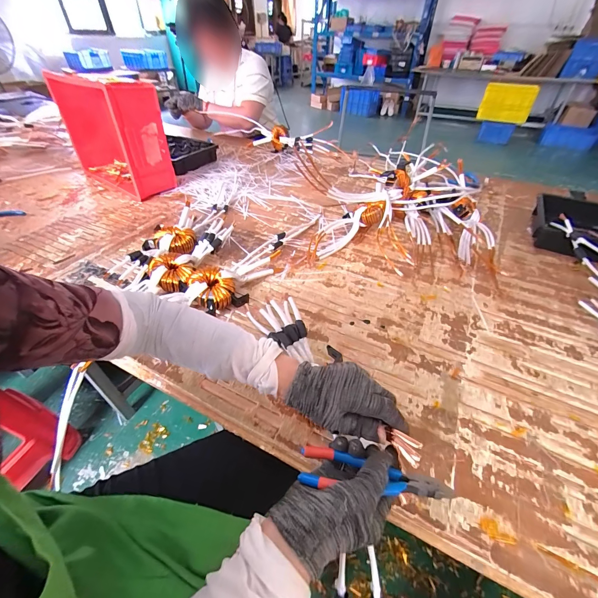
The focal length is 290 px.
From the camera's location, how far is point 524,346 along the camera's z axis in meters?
0.520

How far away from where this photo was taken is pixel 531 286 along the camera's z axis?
638 mm

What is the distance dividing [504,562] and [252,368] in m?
0.341

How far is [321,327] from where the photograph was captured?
21.33 inches

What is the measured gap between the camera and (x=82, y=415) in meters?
1.125

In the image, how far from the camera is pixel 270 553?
0.728ft

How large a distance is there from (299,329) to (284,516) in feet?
0.879

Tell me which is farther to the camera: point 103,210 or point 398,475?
point 103,210

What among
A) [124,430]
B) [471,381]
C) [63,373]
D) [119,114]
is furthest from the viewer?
[63,373]

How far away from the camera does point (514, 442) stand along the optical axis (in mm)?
397

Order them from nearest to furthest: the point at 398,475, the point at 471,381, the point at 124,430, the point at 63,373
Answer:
1. the point at 398,475
2. the point at 471,381
3. the point at 124,430
4. the point at 63,373

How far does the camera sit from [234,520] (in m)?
0.403

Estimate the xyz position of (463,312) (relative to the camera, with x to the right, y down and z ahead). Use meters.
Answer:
(0.333, 0.026, 0.581)

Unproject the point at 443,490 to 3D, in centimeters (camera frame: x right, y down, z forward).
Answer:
(14.1, 18.7, 28.1)

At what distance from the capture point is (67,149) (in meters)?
1.269

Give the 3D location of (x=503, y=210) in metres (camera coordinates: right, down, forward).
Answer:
(0.645, -0.279, 0.905)

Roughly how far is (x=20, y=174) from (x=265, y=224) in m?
0.968

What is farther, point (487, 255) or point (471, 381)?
point (487, 255)

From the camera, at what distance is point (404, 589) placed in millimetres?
797

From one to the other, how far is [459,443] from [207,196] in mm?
909

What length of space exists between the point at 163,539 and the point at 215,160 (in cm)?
120.1

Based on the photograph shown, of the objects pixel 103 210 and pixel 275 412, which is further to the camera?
pixel 103 210

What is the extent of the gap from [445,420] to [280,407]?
0.794 feet
